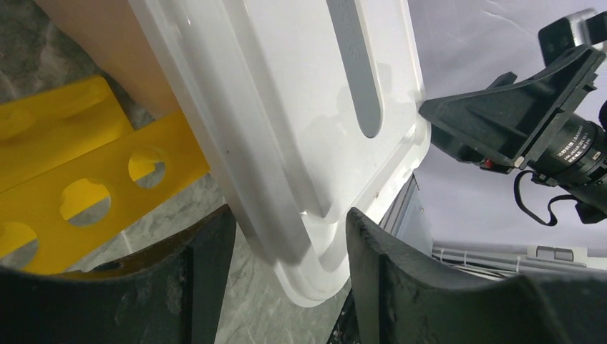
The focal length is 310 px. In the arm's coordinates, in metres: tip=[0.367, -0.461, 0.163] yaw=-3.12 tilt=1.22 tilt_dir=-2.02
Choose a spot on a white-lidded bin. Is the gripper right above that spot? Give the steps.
White-lidded bin: pixel (323, 157)
Spot straight below the gripper: (289, 210)
Gap right in the image: about 0.016 m
Gap up in the image: about 0.028 m
Image right, in the arm's axes = (cos(yaw), sin(yaw)) = (cos(-3.12), sin(-3.12)) = (-1.000, -0.022)
Image up, in the arm's axes = (-sin(yaw), cos(yaw)) = (0.022, -1.000)
Move = gap right * image right + gap up * image up = 0.016 * (-1.000, -0.022) + 0.028 * (0.022, -1.000) = (-0.015, -0.028) m
Goal = tip + move = (0.367, -0.461) + (-0.015, -0.028) = (0.352, -0.489) m
Length of the move = sqrt((-0.015)^2 + (-0.028)^2) = 0.032 m
Lined up (within 0.02 m)? 0.032 >= 0.02, so no
